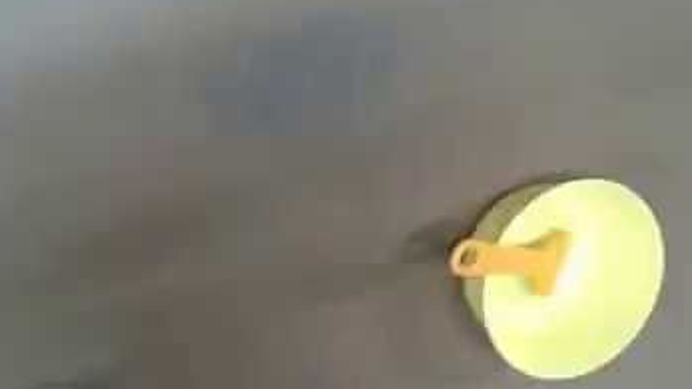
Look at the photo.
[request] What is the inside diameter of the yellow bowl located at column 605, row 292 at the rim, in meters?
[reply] ~0.109m
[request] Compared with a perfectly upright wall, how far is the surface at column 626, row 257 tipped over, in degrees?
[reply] ~28°
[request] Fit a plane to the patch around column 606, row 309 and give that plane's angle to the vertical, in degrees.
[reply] ~28°
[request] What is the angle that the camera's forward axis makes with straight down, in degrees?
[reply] ~24°
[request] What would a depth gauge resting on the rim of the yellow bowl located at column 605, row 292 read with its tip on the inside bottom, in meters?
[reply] ~0.039m
